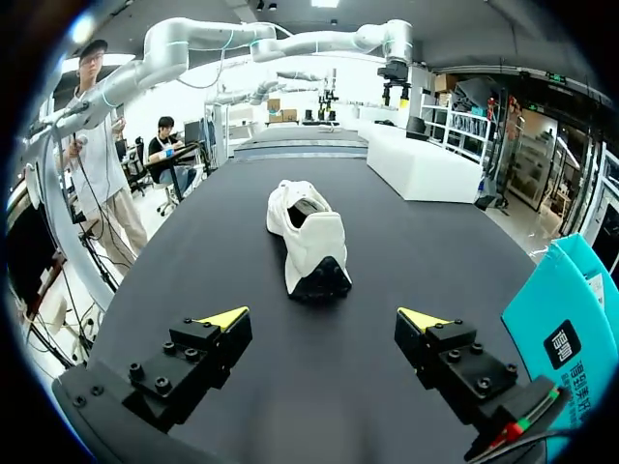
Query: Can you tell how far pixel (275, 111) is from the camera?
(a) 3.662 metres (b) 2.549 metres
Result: (a) 3.662 metres
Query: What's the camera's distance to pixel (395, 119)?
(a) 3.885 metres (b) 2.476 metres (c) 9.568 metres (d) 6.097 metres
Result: (a) 3.885 metres
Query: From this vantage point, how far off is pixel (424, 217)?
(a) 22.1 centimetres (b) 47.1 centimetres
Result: (b) 47.1 centimetres
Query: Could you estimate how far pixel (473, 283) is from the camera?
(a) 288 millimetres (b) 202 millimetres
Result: (a) 288 millimetres
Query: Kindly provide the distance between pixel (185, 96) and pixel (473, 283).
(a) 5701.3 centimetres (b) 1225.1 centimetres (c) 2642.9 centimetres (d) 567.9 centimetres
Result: (d) 567.9 centimetres
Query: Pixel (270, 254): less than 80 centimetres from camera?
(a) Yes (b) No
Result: (a) Yes
